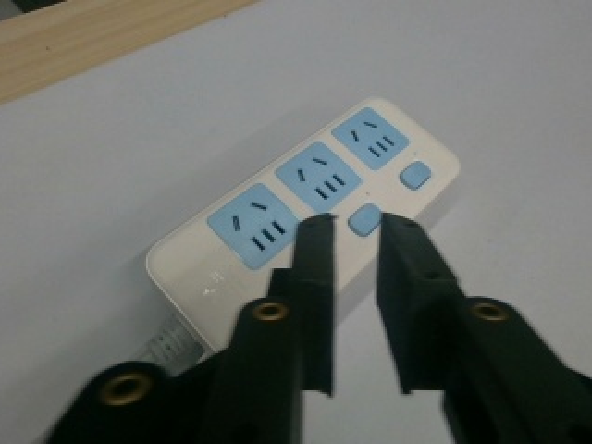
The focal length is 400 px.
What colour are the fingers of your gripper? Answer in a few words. Black
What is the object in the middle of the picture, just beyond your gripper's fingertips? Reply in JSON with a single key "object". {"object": "power strip"}
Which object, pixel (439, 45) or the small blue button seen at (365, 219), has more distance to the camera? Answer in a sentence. As for pixel (439, 45) and the small blue button seen at (365, 219), the farther away is pixel (439, 45).
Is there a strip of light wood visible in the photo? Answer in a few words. Yes, there is.
